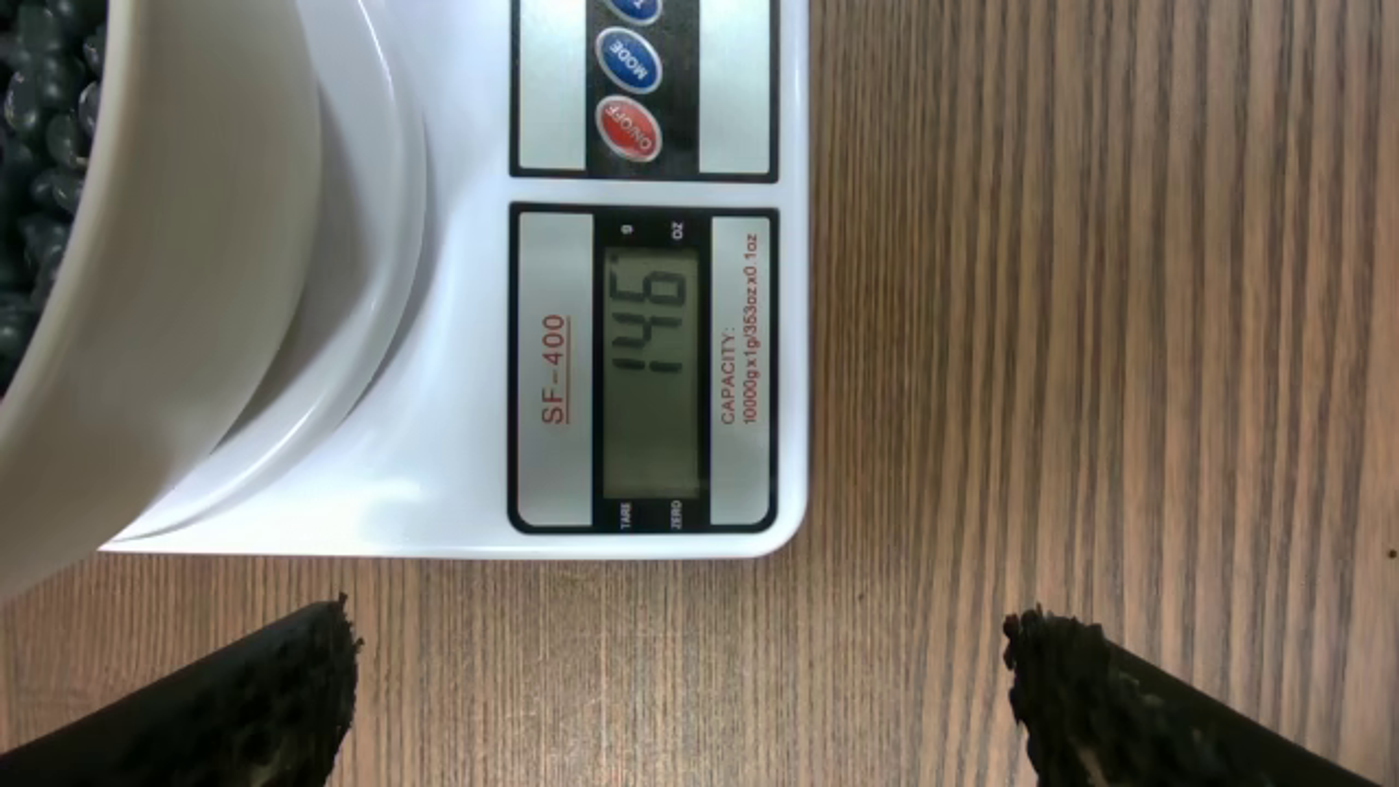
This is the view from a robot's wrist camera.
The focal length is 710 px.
Horizontally speaking, does the bowl at (x=178, y=291) need to move left or right to be in the middle of the image?
a. left
b. right
b
Toward the bowl at (x=178, y=291): does the display go closer to the camera or farther from the camera?
a. farther
b. closer
b
Direction in the image for moving the scale at (x=532, y=401) to the display? Choose up or down.
a. down
b. up
b
Which direction, right or left, would a robot push the bowl at (x=178, y=291) to get it to the display?
a. right
b. left
a
In comparison with the bowl at (x=178, y=291), is the scale at (x=532, y=401) positioned left or right in the photo?
a. left
b. right
b
I'm curious, is the display narrower than 50 millimeters?
a. No
b. Yes
b
Look at the scale at (x=532, y=401). Is the bowl at (x=178, y=291) closer to the camera than that, or farther?
a. farther
b. closer
b
